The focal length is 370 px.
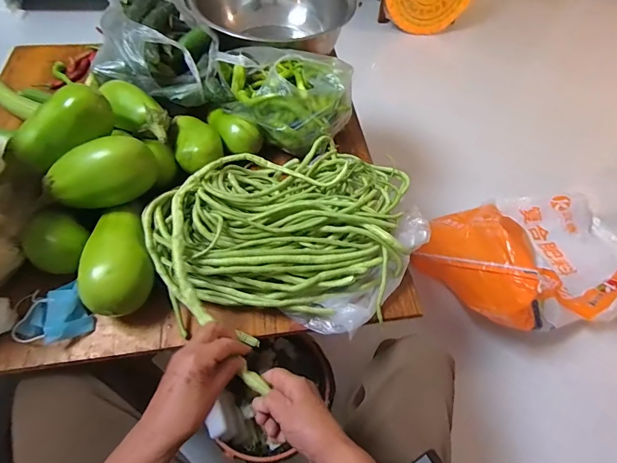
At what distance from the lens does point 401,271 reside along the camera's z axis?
562 millimetres

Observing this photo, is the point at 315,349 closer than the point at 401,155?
Yes

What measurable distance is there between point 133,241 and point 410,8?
1903 millimetres

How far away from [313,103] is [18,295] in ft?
1.809

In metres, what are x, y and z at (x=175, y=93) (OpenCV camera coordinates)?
(-0.241, -0.251, 0.682)

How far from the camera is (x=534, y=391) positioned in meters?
1.210

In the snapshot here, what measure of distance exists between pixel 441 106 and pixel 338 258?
4.412 feet

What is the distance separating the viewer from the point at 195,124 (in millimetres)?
655

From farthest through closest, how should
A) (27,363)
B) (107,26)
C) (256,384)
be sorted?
1. (107,26)
2. (27,363)
3. (256,384)

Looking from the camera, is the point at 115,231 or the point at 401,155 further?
the point at 401,155

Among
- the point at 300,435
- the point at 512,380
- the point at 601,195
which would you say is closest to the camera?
the point at 300,435

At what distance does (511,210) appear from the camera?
4.245 feet

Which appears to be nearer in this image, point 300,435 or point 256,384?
point 300,435

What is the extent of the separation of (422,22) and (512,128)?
796 mm

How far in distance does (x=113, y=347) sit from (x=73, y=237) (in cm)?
16.5

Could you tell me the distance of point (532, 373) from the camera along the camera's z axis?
4.047 feet

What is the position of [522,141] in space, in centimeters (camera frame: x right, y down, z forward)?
(86.8, -36.2, 148.1)

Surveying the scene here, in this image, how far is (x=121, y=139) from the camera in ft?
1.758

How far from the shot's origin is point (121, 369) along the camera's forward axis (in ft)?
1.805

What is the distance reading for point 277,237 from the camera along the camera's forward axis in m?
0.556

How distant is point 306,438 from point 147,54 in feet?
2.097

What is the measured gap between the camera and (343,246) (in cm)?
56.5

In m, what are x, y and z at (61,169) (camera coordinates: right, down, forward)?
(-0.338, -0.085, 0.518)
